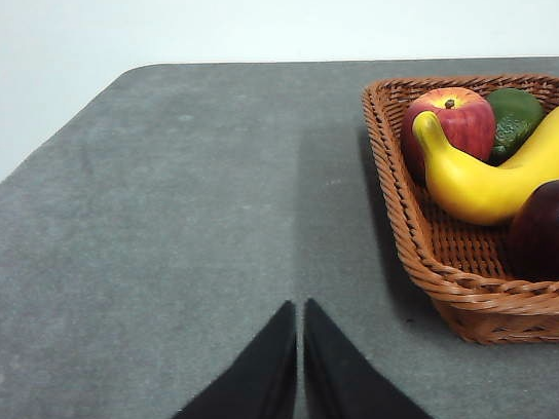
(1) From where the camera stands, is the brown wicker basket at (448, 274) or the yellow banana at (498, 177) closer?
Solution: brown wicker basket
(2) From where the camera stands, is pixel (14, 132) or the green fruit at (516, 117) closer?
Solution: green fruit at (516, 117)
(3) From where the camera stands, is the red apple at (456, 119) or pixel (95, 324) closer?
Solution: pixel (95, 324)
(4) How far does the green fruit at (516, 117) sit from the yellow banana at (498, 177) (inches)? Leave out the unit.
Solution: 4.0
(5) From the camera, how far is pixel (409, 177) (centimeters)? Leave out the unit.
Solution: 34.8
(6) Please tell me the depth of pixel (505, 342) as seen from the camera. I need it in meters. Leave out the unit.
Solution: 0.252
